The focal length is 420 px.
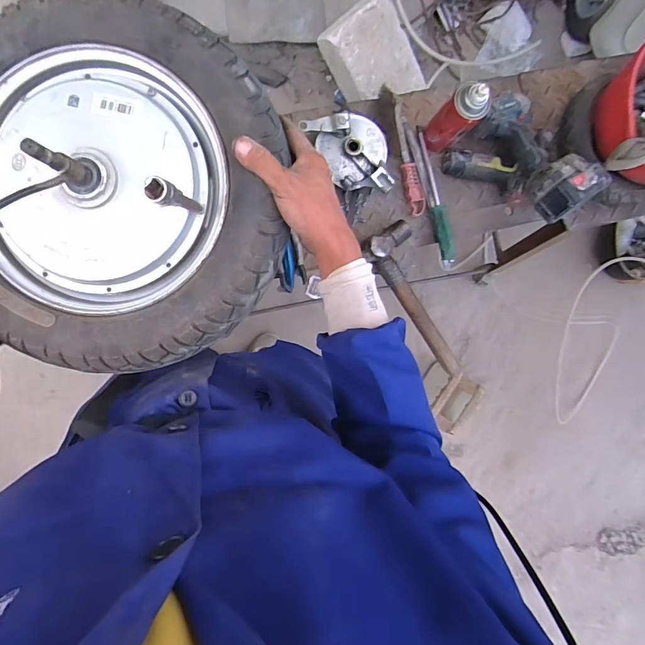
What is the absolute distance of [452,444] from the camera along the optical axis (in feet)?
5.889

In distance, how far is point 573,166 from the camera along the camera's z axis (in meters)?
0.702

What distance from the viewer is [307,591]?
0.725 feet

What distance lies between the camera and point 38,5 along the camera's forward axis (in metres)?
0.413

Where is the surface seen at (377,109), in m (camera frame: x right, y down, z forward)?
(0.102, -0.394, 0.768)

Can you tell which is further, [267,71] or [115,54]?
[267,71]

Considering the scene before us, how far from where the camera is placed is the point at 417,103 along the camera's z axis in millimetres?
794

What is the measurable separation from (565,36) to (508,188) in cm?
129.3

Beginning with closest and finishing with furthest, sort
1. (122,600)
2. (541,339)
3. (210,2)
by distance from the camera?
(122,600) → (210,2) → (541,339)

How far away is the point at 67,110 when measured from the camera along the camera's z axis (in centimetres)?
41.4

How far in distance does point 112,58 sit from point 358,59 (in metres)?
1.014

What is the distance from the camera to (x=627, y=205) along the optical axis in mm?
828

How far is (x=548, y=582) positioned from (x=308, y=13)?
2.686 m

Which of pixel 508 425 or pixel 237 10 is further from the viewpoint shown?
pixel 508 425

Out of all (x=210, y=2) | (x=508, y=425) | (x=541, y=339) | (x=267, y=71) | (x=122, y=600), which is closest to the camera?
(x=122, y=600)

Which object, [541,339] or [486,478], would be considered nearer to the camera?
[541,339]

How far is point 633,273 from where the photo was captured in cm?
184.2

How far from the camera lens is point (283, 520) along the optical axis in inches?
10.20

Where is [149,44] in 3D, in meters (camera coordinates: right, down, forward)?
(-0.172, -0.277, 0.413)

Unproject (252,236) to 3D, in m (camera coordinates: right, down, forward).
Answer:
(-0.072, -0.088, 0.425)

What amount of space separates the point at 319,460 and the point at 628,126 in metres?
0.741

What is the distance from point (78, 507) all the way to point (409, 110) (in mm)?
805

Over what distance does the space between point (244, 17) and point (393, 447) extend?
1448mm
